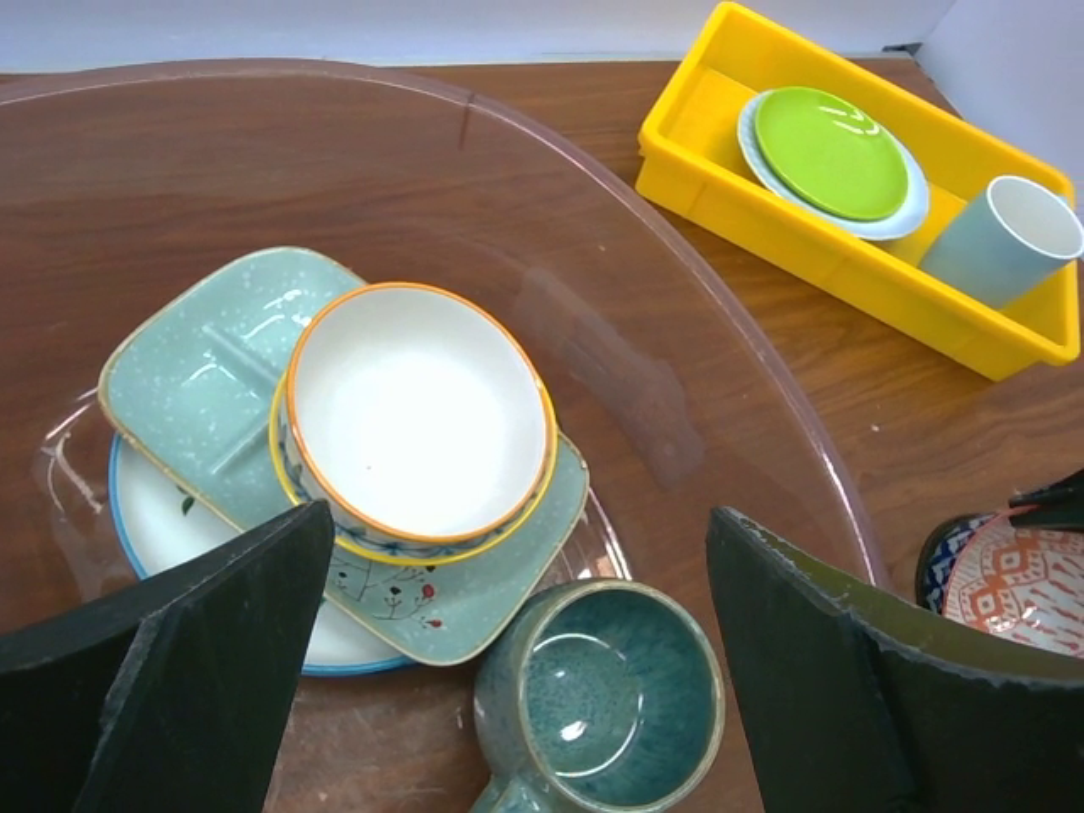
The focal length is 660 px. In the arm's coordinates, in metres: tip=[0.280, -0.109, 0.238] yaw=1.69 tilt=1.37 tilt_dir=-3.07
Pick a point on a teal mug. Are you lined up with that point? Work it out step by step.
Teal mug: pixel (600, 707)
Where the gripper would land if lowered straight down: (451, 651)
Error right in the picture ≈ 0.082 m
Error up in the picture ≈ -0.015 m
Picture right, in the arm's axes = (cos(yaw), sin(yaw)) = (cos(1.69), sin(1.69)) = (-0.119, 0.993)
Picture up, in the arm's axes = (-sin(yaw), cos(yaw)) = (-0.993, -0.119)
Move = error right * picture right + error up * picture up = 0.082 * (-0.119, 0.993) + (-0.015) * (-0.993, -0.119) = (0.005, 0.083) m
Target = tip + move = (0.280, -0.109) + (0.005, 0.083) = (0.285, -0.026) m
Length of the move = sqrt(0.005^2 + 0.083^2) = 0.083 m
Lined up (within 0.02 m)? 0.083 >= 0.02, so no
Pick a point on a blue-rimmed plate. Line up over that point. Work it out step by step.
Blue-rimmed plate: pixel (163, 529)
Where the gripper would land if lowered straight down: (451, 651)
Error right in the picture ≈ -0.127 m
Error up in the picture ≈ 0.045 m
Picture right, in the arm's axes = (cos(yaw), sin(yaw)) = (cos(1.69), sin(1.69)) = (-0.119, 0.993)
Picture up, in the arm's axes = (-sin(yaw), cos(yaw)) = (-0.993, -0.119)
Move = error right * picture right + error up * picture up = -0.127 * (-0.119, 0.993) + 0.045 * (-0.993, -0.119) = (-0.030, -0.131) m
Target = tip + move = (0.280, -0.109) + (-0.030, -0.131) = (0.250, -0.240) m
Length of the move = sqrt((-0.030)^2 + (-0.131)^2) = 0.134 m
Already lined up (within 0.02 m)? 0.134 >= 0.02, so no
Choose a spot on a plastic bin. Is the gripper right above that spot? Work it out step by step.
Plastic bin: pixel (695, 173)
Where the gripper would land if lowered straight down: (451, 651)
Error right in the picture ≈ 0.158 m
Error up in the picture ≈ 0.350 m
Picture right, in the arm's axes = (cos(yaw), sin(yaw)) = (cos(1.69), sin(1.69)) = (-0.119, 0.993)
Picture up, in the arm's axes = (-sin(yaw), cos(yaw)) = (-0.993, -0.119)
Move = error right * picture right + error up * picture up = 0.158 * (-0.119, 0.993) + 0.350 * (-0.993, -0.119) = (-0.366, 0.115) m
Target = tip + move = (0.280, -0.109) + (-0.366, 0.115) = (-0.086, 0.006) m
Length of the move = sqrt((-0.366)^2 + 0.115^2) = 0.384 m
Lined up (within 0.02 m)? 0.384 >= 0.02, so no
